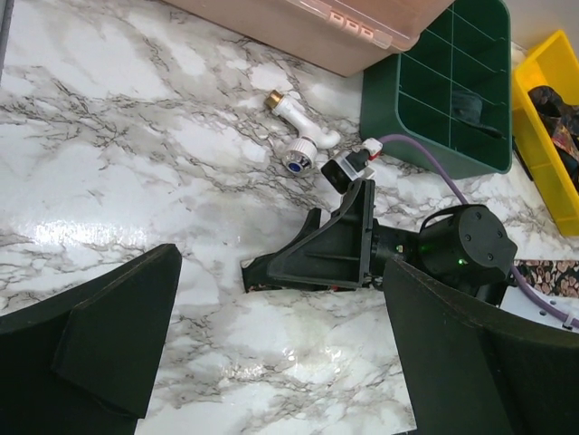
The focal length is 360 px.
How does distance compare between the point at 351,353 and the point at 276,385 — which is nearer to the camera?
the point at 276,385

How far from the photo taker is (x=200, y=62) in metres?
0.410

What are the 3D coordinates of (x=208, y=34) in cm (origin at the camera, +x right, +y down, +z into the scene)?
(-9.9, -22.2, 41.9)

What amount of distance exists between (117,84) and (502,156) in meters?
0.534

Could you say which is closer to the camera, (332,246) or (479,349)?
(479,349)

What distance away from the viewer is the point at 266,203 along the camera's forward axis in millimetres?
426

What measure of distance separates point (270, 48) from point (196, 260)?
286 millimetres

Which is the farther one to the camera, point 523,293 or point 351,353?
point 351,353

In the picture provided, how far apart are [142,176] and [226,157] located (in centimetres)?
9.5

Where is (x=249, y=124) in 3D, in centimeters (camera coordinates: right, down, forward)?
(-5.2, -11.7, 42.9)

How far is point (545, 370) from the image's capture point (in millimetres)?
58

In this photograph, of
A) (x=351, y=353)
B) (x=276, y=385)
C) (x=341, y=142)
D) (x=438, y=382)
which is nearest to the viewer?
(x=438, y=382)

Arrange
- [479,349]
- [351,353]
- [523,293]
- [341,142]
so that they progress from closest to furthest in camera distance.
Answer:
[479,349], [523,293], [351,353], [341,142]

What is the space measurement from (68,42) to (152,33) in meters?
0.084

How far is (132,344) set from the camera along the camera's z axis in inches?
4.31

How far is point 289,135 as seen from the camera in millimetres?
454

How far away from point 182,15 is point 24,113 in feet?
0.658

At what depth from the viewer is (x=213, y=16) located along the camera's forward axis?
1.334 ft

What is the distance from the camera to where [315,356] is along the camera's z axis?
1.412 feet

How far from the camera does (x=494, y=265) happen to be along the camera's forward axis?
12.14 inches

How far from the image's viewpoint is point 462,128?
1.734 ft

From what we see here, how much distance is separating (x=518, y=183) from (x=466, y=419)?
72.8 centimetres

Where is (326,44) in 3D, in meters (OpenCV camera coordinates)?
(0.041, -0.214, 0.427)
